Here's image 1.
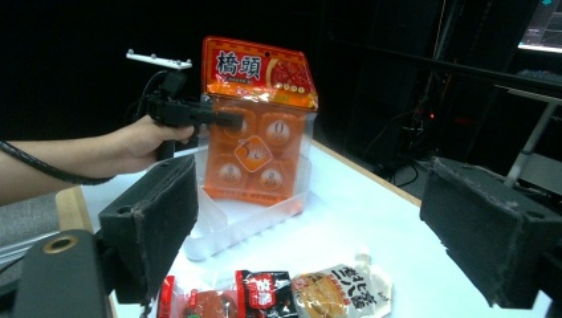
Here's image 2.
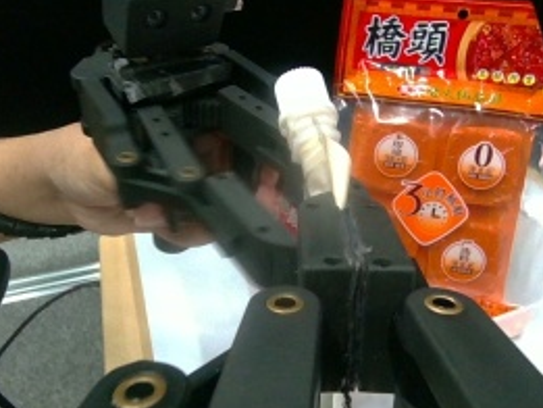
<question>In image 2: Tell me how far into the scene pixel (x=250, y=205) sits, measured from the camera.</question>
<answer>Approximately 14.6 cm</answer>
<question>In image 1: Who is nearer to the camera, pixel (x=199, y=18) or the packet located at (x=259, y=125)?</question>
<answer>The packet located at (x=259, y=125)</answer>
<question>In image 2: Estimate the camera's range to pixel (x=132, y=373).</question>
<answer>Approximately 6.1 cm</answer>
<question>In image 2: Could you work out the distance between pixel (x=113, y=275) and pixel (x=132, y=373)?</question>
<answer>Approximately 45.2 cm</answer>
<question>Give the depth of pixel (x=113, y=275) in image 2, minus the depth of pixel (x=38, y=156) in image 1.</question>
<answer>12.7 cm</answer>
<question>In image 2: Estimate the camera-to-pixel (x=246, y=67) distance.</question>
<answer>Approximately 21.0 cm</answer>
